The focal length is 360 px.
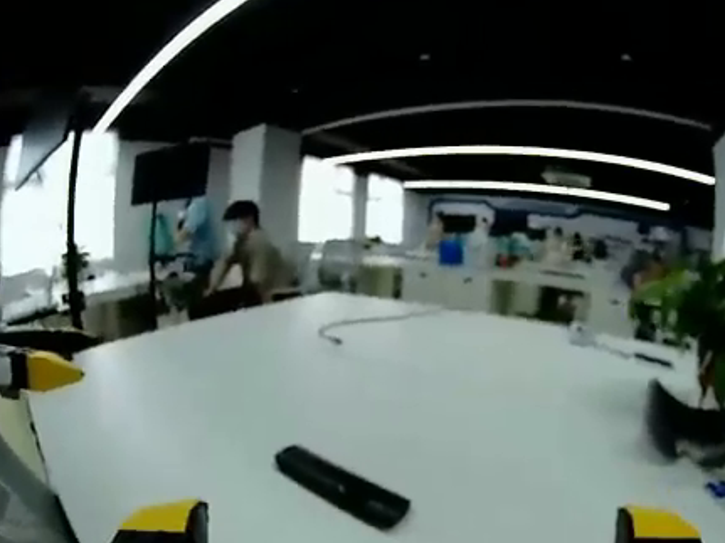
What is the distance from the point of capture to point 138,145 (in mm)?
3609

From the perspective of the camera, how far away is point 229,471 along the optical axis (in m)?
0.31

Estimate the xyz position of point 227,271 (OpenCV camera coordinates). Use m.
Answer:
(-1.001, -0.029, 2.528)

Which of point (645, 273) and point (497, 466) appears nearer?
point (497, 466)

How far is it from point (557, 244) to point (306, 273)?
148.11 inches

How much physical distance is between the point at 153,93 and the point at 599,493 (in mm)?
4176

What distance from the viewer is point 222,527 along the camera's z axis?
0.23 m

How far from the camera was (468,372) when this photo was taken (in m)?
0.61

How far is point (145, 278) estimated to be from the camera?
2.15m

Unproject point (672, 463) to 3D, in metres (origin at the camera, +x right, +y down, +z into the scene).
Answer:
(0.384, 0.222, 0.267)

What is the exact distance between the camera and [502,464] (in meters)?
0.33

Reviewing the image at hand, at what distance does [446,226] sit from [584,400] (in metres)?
5.29

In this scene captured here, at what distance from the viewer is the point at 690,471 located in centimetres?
24.0

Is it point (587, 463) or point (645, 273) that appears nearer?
point (587, 463)

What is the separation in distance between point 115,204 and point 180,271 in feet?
7.43

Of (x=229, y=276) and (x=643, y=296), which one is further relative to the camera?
(x=229, y=276)

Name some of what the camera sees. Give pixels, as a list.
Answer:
- grey cable [372,320]

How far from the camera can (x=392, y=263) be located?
10.962 ft
